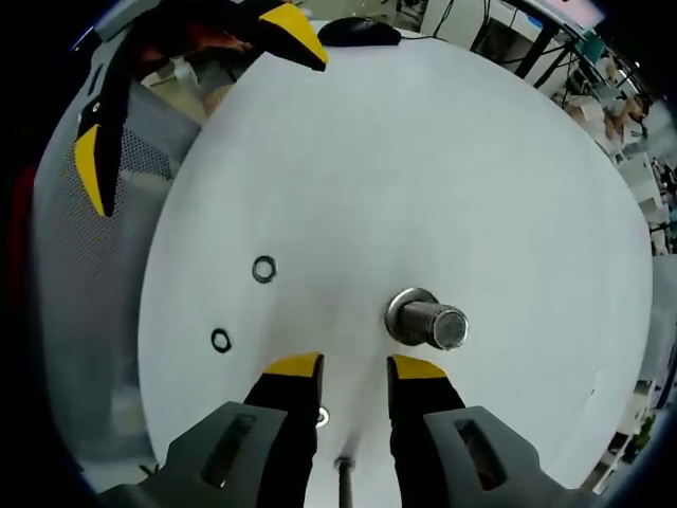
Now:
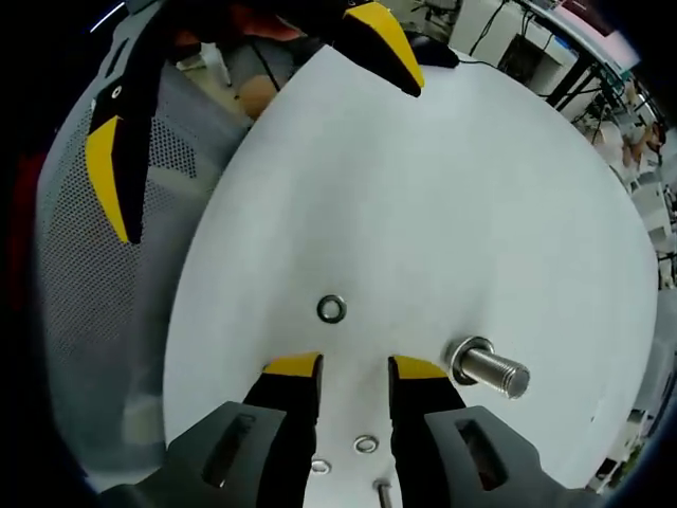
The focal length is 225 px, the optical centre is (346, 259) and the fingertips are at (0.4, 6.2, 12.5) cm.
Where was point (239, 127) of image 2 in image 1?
[195, 127]
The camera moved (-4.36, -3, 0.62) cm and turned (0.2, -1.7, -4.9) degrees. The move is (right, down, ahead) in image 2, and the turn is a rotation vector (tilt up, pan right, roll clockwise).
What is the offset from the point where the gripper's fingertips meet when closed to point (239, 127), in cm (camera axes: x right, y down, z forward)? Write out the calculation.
Same point in image 1: (195, 127)
Lens distortion: too large to triangulate
Estimated depth ≈ 16.8 cm
Right of the camera ≈ -10.1 cm
Down from the camera ≈ -12.4 cm
From the fingertips = (right, down, depth) − fingertips = (-10.1, -12.4, 16.8) − (0.4, 6.2, 12.5) = (-10.5, -18.6, 4.3) cm
Between the fingers? no
